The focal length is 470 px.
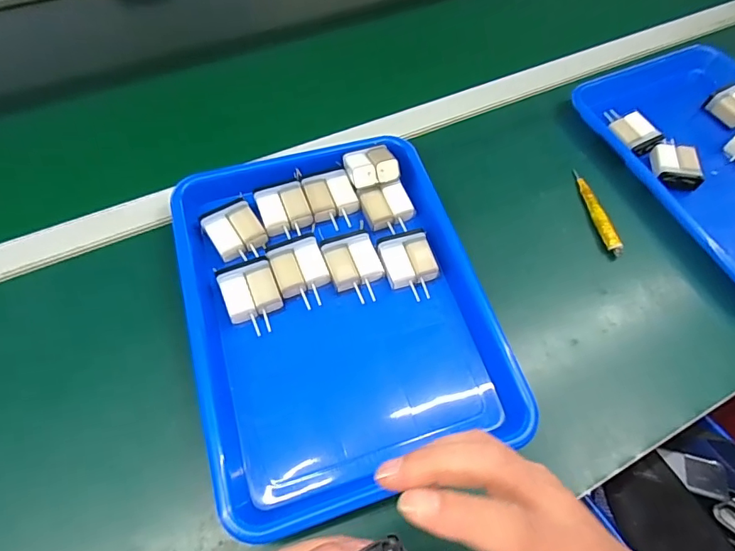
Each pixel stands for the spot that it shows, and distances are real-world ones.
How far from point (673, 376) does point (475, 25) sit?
1.036 metres

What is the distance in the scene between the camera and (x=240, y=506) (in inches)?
13.45

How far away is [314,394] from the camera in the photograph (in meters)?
0.399

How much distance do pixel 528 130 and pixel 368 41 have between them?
0.864 metres

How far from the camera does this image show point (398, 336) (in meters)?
0.423

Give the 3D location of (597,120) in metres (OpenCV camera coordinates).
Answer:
(0.274, -0.184, 0.550)

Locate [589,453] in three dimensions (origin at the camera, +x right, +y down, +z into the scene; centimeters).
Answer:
(18.6, 14.9, 38.9)

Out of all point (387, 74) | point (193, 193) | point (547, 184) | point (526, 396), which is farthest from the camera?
point (387, 74)

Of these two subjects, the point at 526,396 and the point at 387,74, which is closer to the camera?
the point at 526,396

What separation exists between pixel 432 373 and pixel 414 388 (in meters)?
0.020

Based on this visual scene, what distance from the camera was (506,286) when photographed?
1.533 ft

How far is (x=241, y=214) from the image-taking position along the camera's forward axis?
17.90 inches

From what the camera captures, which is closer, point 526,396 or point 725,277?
point 526,396

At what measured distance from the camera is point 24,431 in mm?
395

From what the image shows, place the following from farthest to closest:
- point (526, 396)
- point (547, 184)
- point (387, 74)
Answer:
1. point (387, 74)
2. point (547, 184)
3. point (526, 396)

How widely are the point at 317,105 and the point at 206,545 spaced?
1245 mm

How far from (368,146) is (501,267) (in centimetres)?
18.6

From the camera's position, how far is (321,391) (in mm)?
401

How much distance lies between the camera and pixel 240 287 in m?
0.418

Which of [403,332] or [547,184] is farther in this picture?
[547,184]

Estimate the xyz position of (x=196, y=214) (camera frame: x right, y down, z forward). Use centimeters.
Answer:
(-16.1, -5.8, 45.4)

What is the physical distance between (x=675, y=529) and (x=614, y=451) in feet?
1.143

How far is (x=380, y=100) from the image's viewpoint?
1383 millimetres
